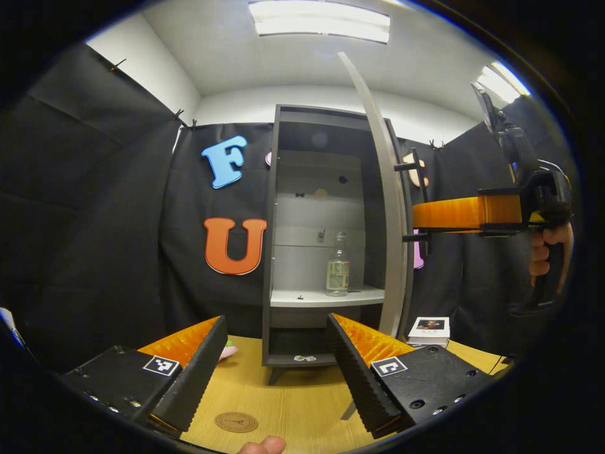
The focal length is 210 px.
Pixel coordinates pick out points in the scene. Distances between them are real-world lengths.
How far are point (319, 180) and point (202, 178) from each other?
596mm

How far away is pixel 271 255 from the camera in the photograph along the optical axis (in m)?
0.45

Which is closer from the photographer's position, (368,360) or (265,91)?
(368,360)

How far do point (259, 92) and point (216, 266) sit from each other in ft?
6.26

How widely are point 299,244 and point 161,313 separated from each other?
0.79m

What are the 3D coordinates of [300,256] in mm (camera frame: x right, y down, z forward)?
(-5, 123, 736)

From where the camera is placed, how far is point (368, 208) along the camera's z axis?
0.73 m

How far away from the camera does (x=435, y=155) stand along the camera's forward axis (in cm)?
108.2

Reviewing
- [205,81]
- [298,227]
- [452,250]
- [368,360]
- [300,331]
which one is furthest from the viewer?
[205,81]

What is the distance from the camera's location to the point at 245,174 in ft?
3.12

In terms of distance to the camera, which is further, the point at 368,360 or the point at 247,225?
the point at 247,225

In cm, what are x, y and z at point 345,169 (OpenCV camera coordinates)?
(17.7, -26.4, 78.0)

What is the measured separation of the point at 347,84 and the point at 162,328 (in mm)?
2695

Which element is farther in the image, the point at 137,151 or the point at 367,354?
the point at 137,151

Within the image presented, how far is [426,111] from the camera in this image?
1460 millimetres

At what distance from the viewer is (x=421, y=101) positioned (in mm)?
1483

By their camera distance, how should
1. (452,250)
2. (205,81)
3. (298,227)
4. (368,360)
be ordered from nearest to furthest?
(368,360)
(298,227)
(452,250)
(205,81)

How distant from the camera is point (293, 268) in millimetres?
729

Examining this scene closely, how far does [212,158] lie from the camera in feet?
3.11

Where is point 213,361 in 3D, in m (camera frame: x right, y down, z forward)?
(-0.055, 0.100, 0.094)

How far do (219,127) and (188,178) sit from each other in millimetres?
417

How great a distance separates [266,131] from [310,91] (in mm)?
1116

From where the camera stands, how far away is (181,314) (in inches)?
30.77
